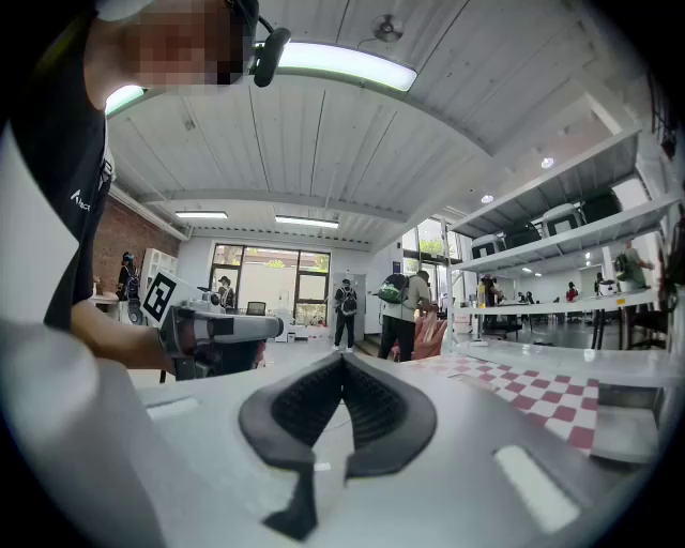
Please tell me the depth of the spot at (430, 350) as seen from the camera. It's about 1.90 m away.
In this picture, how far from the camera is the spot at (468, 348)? Somewhere near 1.20 m.
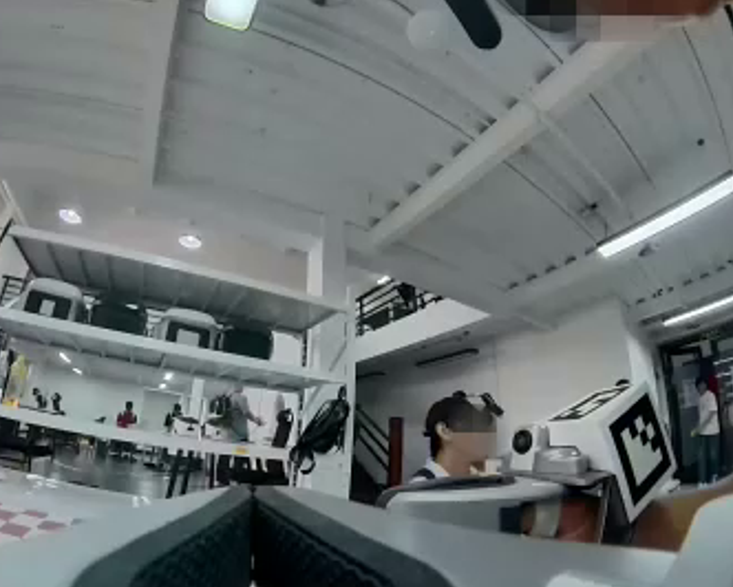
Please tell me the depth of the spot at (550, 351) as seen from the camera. It's about 4.62 m away.
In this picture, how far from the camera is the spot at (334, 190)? Somewhere near 2.66 m.
